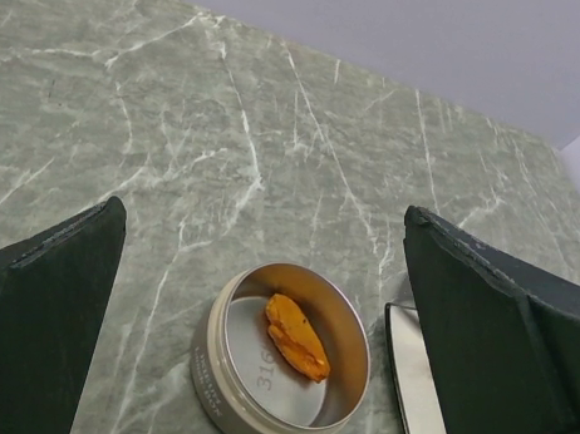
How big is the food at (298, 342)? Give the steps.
Actual size: about 6.6 cm
Edges: (270, 300), (323, 379)
Size in the image = sqrt((323 - 270)^2 + (379 - 300)^2) = 95 px
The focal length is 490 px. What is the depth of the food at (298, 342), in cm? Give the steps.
Depth = focal length * actual size / size in the image = 490 * 6.6 / 95 = 34.0 cm
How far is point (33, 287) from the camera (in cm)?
9.6
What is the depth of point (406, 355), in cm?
39.5
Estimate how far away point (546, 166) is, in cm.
83.5
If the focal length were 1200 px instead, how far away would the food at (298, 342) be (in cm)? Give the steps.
Depth = focal length * actual size / size in the image = 1200 * 6.6 / 95 = 83.4 cm
